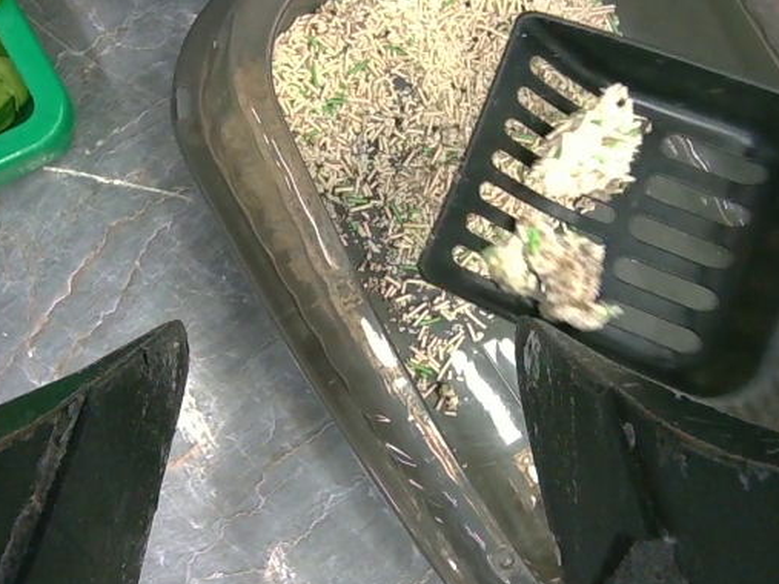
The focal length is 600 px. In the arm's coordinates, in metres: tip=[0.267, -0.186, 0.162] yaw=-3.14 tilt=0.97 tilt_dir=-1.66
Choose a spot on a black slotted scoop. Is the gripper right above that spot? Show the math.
Black slotted scoop: at (715, 238)
Going straight down, the gripper lands at: (325, 332)
Error right in the image ≈ 0.129 m
Error up in the image ≈ 0.031 m
Image right, in the arm's axes = (cos(yaw), sin(yaw)) = (cos(-3.14), sin(-3.14)) = (-1.000, -0.002)
Image up, in the arm's axes = (-sin(yaw), cos(yaw)) = (0.002, -1.000)
Move = error right · image right + error up · image up = 0.129 · (-1.000, -0.002) + 0.031 · (0.002, -1.000) = (-0.129, -0.031) m
Goal = tip + move = (0.267, -0.186) + (-0.129, -0.031) = (0.138, -0.217) m
Distance to move = √((-0.129)² + (-0.031)²) = 0.133 m
Lined up (within 0.02 m)? 0.133 ≥ 0.02, so no
